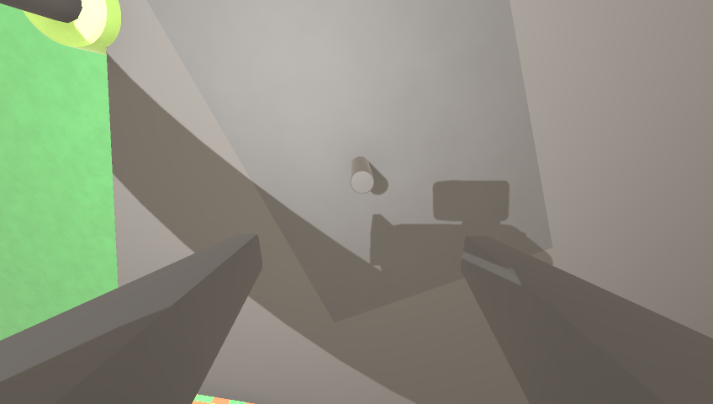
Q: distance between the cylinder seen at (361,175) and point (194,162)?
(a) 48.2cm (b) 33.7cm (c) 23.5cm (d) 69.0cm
(c) 23.5cm
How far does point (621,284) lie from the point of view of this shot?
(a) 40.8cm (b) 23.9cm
(a) 40.8cm
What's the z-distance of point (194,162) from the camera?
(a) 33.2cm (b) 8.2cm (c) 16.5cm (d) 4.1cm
(a) 33.2cm
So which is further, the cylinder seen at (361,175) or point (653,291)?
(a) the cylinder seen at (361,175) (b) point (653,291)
(b) point (653,291)
